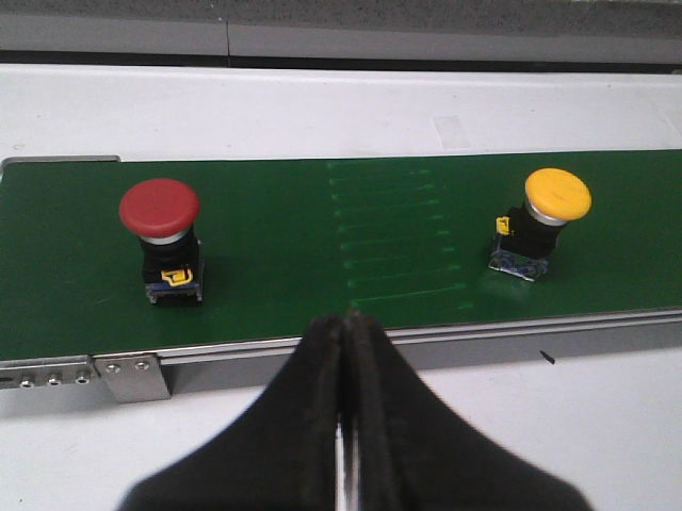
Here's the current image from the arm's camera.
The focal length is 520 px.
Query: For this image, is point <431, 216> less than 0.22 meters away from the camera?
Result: No.
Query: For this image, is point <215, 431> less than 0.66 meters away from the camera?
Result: Yes.
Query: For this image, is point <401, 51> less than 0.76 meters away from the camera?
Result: Yes.
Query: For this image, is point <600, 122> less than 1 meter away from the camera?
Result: Yes.
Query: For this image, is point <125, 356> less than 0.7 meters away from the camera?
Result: Yes.
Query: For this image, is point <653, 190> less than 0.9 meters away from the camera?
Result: Yes.
